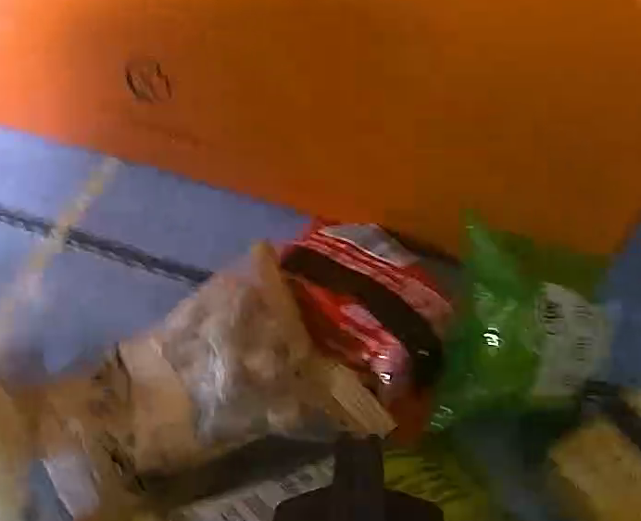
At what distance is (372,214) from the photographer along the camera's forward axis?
18.7cm

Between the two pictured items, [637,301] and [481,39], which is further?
[637,301]

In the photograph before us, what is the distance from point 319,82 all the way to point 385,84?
0.019 meters

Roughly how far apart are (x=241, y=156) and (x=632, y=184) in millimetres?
122

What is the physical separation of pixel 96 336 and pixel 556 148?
0.481ft

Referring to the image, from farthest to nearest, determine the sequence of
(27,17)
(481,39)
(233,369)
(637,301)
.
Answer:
(637,301) → (27,17) → (233,369) → (481,39)

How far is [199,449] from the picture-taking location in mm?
135

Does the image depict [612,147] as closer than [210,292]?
Yes

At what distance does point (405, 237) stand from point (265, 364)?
0.071 meters

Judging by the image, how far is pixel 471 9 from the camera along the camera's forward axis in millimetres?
118

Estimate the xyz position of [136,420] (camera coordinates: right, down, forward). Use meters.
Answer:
(-0.048, 0.040, 0.137)

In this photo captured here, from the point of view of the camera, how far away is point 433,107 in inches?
5.64

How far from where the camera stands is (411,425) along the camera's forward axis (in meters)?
0.144

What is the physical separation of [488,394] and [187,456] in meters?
0.076

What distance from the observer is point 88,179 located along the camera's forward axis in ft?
0.690

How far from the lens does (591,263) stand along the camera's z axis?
15.2 centimetres

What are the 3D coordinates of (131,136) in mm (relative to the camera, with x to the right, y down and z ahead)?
(-70, -46, 200)

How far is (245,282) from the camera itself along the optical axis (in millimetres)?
161

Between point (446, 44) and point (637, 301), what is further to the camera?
point (637, 301)

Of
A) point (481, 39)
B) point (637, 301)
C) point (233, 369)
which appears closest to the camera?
point (481, 39)

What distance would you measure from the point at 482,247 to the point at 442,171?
0.028 metres

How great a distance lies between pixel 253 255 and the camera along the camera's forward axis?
168mm

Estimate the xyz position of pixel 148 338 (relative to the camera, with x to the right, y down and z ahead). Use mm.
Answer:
(-49, 21, 155)
